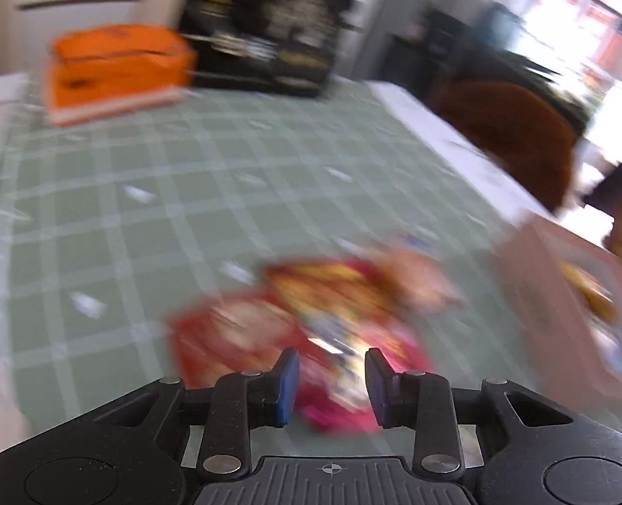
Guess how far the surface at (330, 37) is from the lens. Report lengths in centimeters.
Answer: About 45.1 cm
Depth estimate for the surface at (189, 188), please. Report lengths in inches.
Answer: About 11.5 in
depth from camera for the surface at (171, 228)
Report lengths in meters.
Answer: About 0.257 m
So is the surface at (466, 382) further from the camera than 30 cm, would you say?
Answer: No
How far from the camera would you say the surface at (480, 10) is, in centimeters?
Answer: About 178.4 cm
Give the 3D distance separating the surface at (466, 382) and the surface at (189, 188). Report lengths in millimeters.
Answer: About 268 mm
